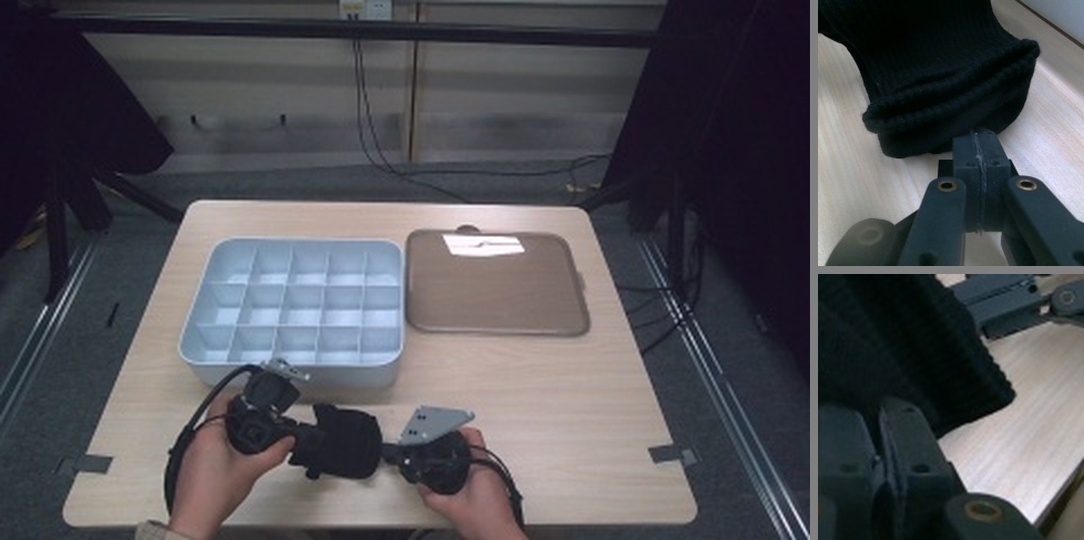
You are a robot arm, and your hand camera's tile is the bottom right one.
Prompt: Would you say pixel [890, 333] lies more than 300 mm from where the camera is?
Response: no

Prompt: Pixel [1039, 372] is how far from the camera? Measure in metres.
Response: approx. 0.228 m

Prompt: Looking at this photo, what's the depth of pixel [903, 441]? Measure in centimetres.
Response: approx. 8.7 cm

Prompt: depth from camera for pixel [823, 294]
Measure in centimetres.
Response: approx. 13.3 cm

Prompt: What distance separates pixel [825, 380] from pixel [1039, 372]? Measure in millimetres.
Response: approx. 141 mm

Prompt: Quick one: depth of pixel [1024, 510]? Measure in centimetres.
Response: approx. 21.0 cm

